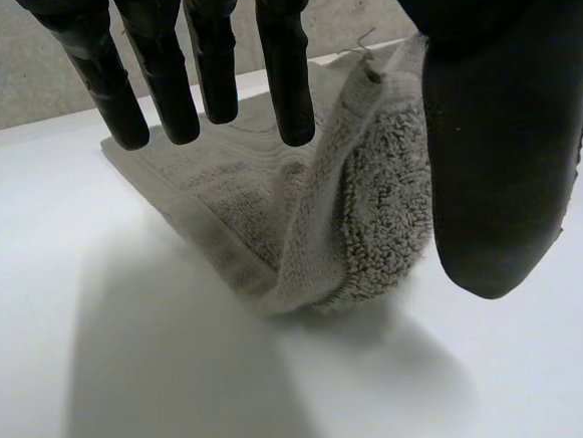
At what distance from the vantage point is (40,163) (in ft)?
1.196

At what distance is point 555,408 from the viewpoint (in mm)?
117

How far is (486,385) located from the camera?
12.4 centimetres

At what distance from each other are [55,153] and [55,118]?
0.882 ft

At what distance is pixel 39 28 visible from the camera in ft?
1.815

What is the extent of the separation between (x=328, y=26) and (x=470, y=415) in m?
0.726

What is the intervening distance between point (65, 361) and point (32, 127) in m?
0.529

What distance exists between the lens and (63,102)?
0.602m

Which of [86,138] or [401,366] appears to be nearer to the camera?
[401,366]

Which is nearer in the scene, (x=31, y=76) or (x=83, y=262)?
(x=83, y=262)

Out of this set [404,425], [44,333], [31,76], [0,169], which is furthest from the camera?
[31,76]

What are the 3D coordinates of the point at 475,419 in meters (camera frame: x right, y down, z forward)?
(0.054, 0.059, 0.116)

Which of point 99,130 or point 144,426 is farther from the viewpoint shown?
point 99,130

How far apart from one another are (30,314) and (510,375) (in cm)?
19.6

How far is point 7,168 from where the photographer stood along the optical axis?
364 millimetres

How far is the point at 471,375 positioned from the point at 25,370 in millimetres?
164

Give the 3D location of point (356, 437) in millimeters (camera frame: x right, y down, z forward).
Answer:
(19, 64, 114)

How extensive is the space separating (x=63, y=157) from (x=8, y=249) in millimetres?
168

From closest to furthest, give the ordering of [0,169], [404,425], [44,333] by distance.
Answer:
[404,425] → [44,333] → [0,169]

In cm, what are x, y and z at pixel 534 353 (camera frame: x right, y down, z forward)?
(8.2, 4.5, 13.3)

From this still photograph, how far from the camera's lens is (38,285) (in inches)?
7.64

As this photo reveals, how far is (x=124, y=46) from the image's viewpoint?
0.601 m

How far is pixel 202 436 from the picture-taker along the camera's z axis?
0.123 m
